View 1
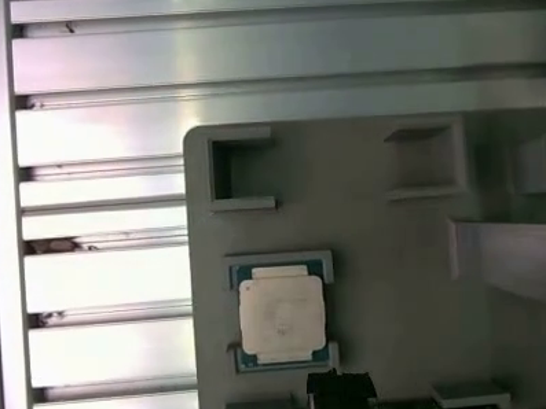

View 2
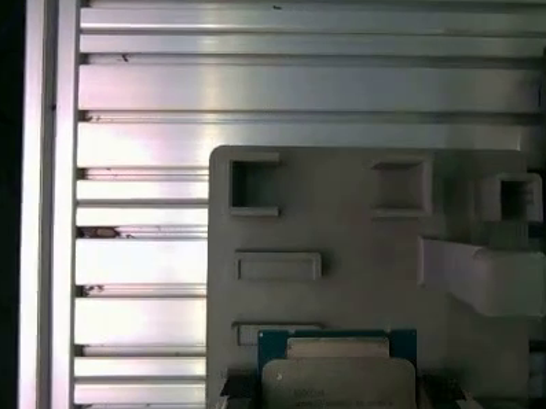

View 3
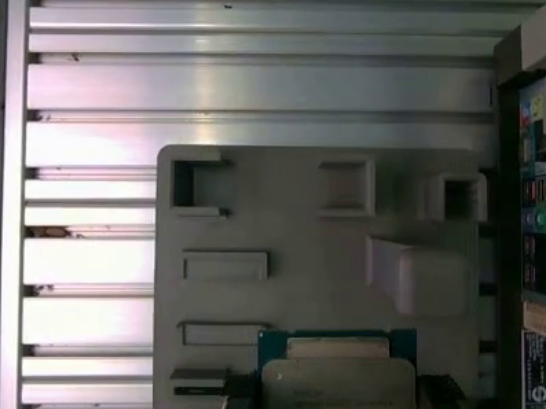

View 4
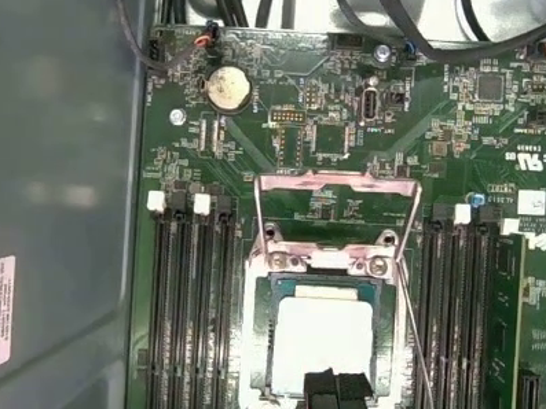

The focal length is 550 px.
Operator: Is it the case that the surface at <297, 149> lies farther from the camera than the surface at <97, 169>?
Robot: Yes
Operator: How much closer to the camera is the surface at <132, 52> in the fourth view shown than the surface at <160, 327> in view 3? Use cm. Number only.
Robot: 11.8
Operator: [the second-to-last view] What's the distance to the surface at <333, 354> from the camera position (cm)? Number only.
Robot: 14.9
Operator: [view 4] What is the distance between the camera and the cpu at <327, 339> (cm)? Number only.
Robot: 24.9
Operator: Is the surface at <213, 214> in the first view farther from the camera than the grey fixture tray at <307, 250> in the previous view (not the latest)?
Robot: No
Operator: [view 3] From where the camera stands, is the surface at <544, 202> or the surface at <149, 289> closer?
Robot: surface at <544, 202>
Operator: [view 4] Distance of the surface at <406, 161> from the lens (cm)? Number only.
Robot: 25.4
